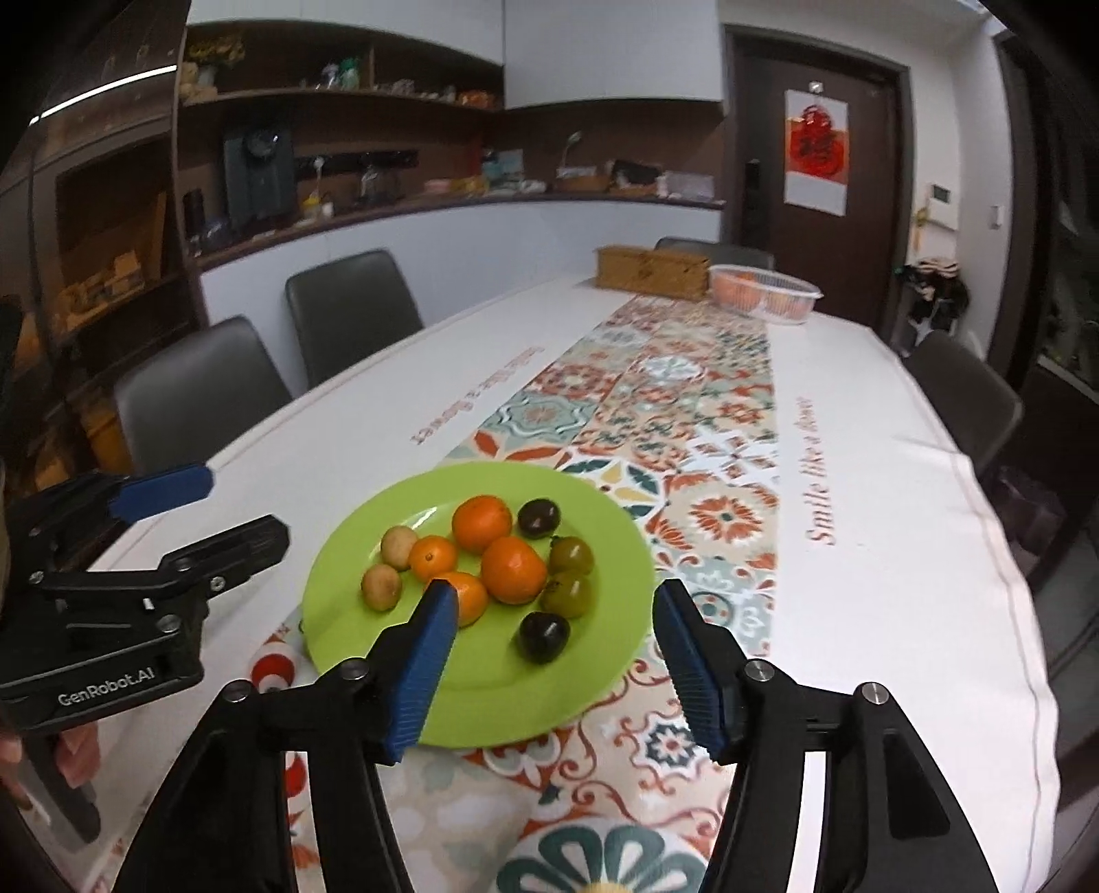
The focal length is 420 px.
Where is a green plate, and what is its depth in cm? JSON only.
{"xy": [494, 698], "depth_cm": 18.9}
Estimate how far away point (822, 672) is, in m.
0.198
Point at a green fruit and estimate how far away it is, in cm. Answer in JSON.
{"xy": [567, 596], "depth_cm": 22.7}
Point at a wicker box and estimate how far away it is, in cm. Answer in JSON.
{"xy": [646, 270], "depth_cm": 87.7}
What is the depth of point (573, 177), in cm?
176.1
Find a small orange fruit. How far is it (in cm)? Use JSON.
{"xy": [513, 571], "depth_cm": 23.0}
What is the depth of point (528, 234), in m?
1.788
